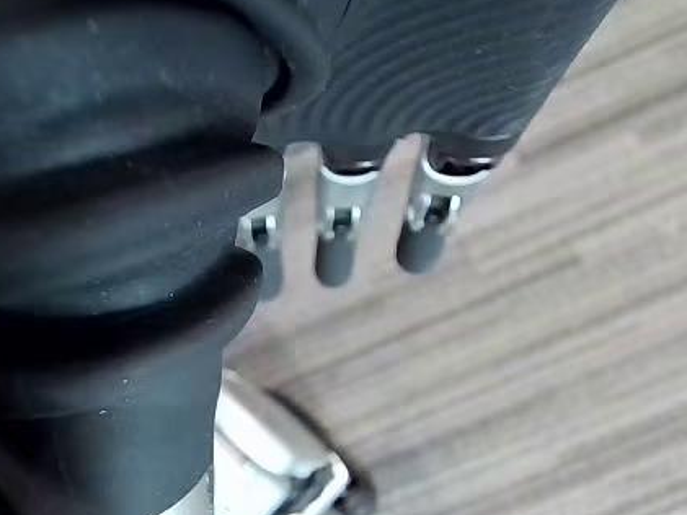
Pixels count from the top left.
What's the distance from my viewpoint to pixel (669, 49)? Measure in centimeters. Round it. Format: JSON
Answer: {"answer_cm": 67}
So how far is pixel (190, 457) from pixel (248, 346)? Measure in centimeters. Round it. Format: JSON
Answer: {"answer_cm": 51}
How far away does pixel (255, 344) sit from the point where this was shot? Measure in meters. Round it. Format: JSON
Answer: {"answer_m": 0.57}
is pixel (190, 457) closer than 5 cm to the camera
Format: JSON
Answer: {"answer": false}
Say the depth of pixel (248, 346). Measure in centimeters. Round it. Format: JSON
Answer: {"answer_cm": 57}
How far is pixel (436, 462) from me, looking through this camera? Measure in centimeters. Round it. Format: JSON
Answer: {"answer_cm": 55}
